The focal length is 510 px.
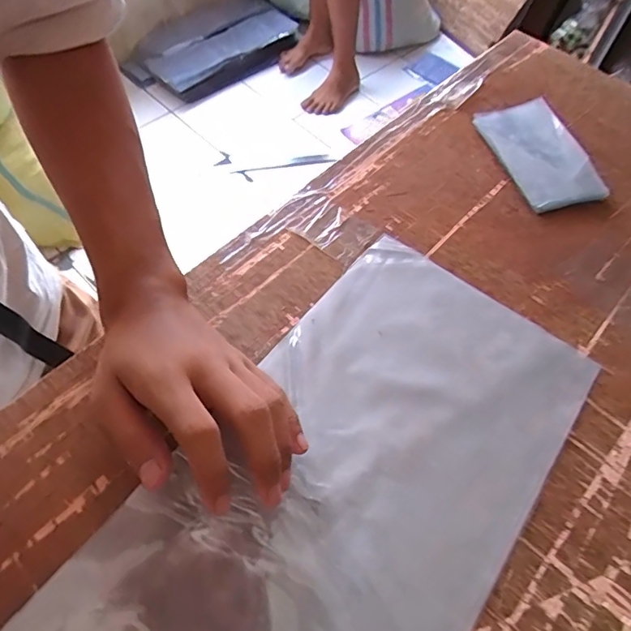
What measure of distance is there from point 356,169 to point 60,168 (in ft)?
0.806

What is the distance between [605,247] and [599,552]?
246mm

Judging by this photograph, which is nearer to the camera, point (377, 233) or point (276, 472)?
point (276, 472)

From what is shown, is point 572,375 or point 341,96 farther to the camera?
point 341,96

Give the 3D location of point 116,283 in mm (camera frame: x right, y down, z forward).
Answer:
(-125, -20, 323)

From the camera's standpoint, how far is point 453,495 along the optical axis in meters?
0.308

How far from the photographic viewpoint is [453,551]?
293mm

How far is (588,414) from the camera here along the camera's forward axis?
13.90 inches

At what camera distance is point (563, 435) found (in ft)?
1.125

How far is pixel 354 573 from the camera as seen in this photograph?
0.283 meters

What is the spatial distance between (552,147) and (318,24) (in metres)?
2.072

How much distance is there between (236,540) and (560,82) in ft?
1.839

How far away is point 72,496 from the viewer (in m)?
0.300

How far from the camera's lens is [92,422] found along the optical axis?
1.058ft

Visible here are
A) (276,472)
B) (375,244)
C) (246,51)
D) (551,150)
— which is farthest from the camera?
(246,51)

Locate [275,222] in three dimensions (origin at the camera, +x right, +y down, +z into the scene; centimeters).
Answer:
(-3.3, -7.7, 42.6)

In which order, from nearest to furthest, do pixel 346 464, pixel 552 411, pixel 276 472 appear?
pixel 276 472 < pixel 346 464 < pixel 552 411

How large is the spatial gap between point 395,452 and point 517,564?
9.2 centimetres

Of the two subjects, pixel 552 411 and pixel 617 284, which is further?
pixel 617 284

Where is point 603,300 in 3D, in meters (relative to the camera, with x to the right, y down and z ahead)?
(0.227, -0.012, 0.403)

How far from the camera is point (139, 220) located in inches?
13.55

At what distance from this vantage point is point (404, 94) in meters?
2.398
